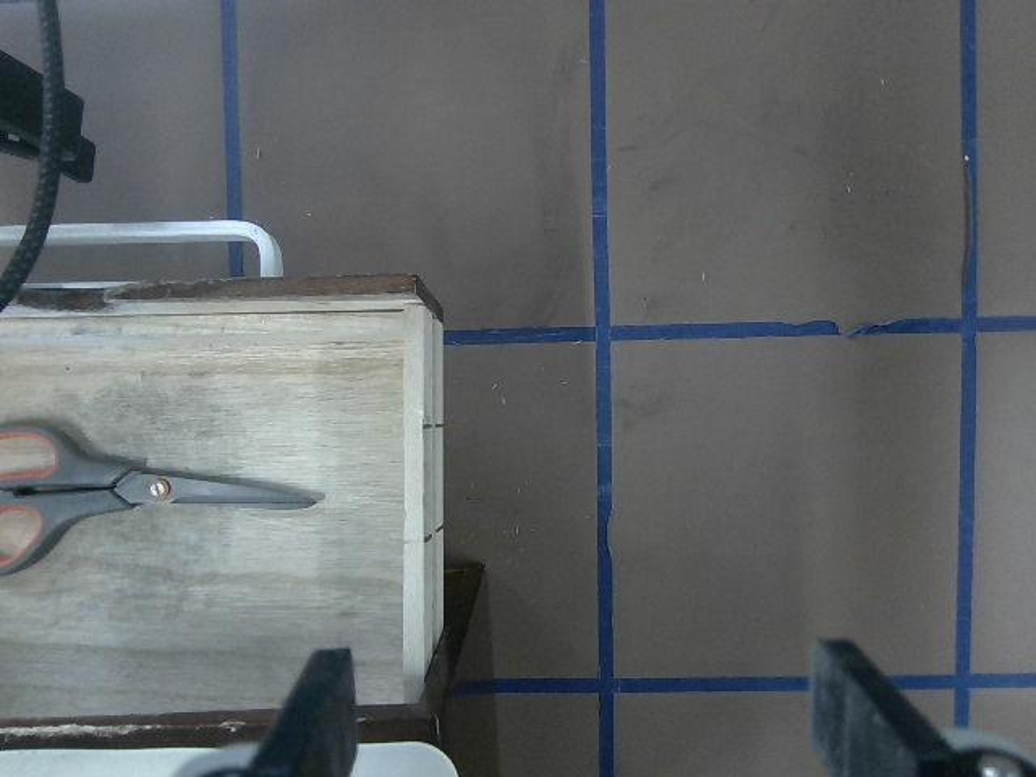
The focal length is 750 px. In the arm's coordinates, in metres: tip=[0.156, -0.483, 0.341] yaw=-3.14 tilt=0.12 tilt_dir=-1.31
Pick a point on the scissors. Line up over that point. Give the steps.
Scissors: at (55, 486)
Going straight down, the gripper lands at: (560, 480)
Error right in the picture ≈ -0.262 m
Error up in the picture ≈ 0.015 m
Picture right, in the arm's axes = (cos(yaw), sin(yaw)) = (cos(-3.14), sin(-3.14)) = (-1.000, -0.002)
Picture up, in the arm's axes = (-sin(yaw), cos(yaw)) = (0.002, -1.000)
Move = error right · picture right + error up · picture up = -0.262 · (-1.000, -0.002) + 0.015 · (0.002, -1.000) = (0.262, -0.014) m
Goal = tip + move = (0.156, -0.483) + (0.262, -0.014) = (0.418, -0.497) m
Length of the move = √(0.262² + (-0.014)²) = 0.262 m
Lined up already (within 0.02 m)? 0.262 ≥ 0.02, so no
